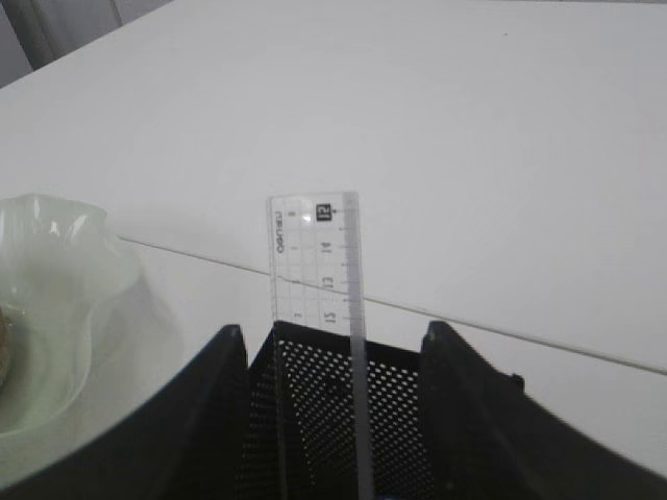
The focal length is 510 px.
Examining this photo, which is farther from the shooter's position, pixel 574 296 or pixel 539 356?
pixel 574 296

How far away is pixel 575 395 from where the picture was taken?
0.24 meters

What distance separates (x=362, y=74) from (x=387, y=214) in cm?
24.9

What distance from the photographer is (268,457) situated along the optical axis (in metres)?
0.16

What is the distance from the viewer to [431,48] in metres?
0.59

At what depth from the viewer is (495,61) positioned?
1.781 feet

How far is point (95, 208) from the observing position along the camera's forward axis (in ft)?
1.05

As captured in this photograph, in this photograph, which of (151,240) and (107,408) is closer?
(107,408)

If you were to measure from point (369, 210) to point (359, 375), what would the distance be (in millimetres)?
233

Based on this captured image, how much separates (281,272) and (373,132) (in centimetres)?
32.7

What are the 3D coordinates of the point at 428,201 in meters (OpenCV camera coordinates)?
(0.068, -0.021, 0.371)

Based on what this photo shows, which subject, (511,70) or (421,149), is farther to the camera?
(511,70)

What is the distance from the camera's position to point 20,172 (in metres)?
0.47

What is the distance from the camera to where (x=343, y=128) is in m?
0.47

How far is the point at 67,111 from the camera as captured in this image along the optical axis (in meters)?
0.57

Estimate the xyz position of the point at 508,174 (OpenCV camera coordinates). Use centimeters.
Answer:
(12.9, -4.2, 38.5)

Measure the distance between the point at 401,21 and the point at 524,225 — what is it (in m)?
0.44

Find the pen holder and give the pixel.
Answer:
(340, 427)

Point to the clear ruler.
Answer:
(316, 272)
